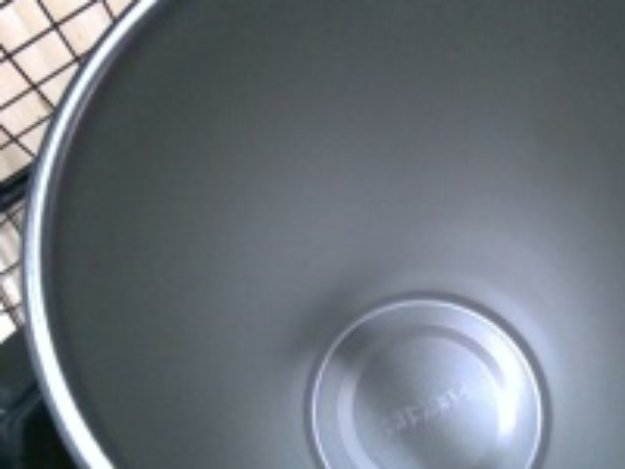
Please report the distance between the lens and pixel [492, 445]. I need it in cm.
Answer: 11.6
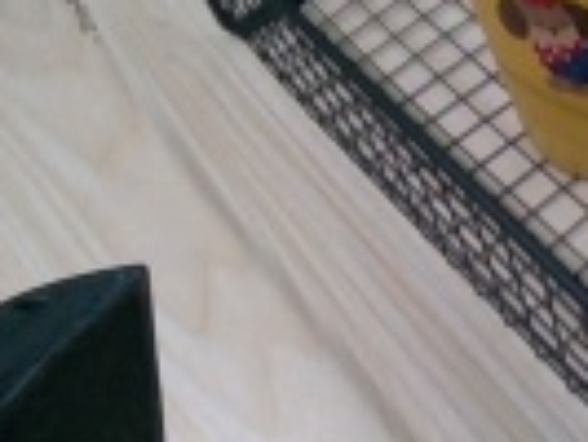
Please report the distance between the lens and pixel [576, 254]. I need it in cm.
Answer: 26.6
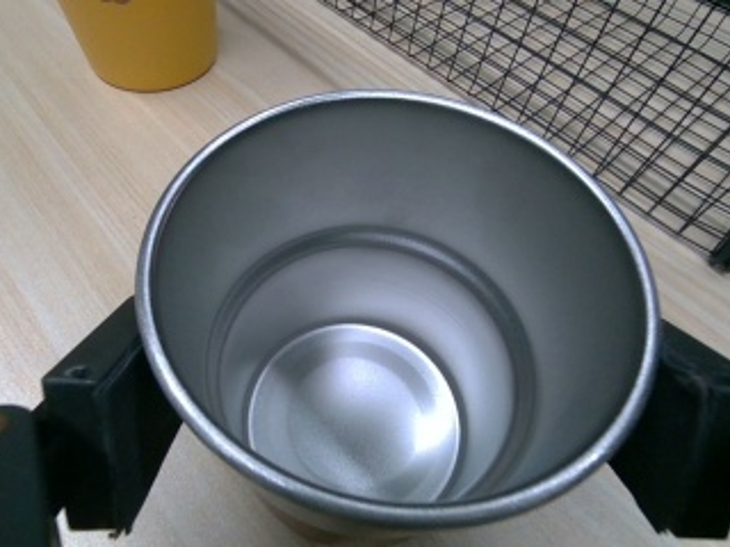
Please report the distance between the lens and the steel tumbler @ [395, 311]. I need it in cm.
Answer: 13.4
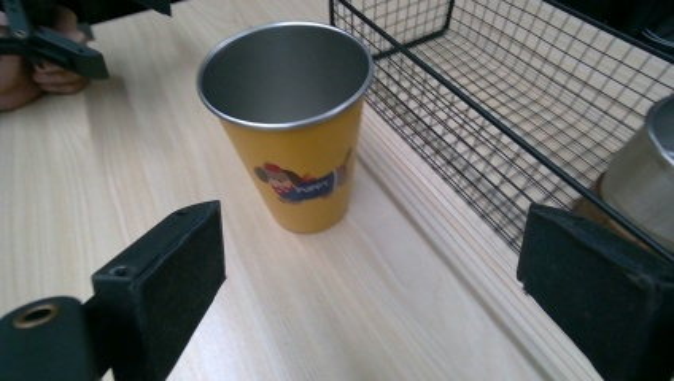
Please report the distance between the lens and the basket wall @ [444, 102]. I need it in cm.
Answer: 31.7
